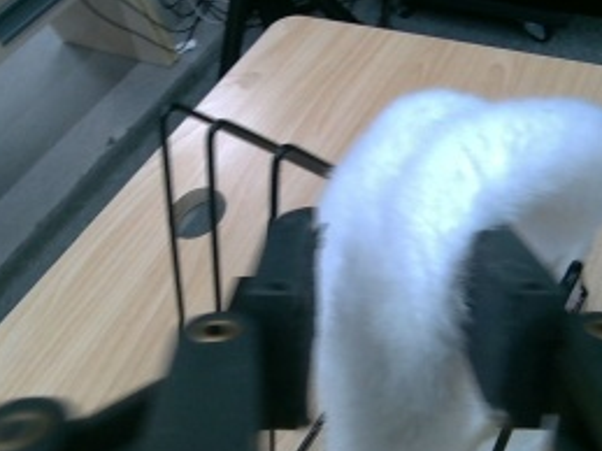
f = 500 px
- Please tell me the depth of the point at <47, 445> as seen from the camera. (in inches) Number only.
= 2.3
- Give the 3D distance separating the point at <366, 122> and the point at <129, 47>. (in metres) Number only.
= 1.419
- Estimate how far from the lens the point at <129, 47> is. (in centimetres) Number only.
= 160.8
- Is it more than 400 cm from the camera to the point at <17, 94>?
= No
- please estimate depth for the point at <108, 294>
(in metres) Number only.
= 0.381
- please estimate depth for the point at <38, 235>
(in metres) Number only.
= 1.311
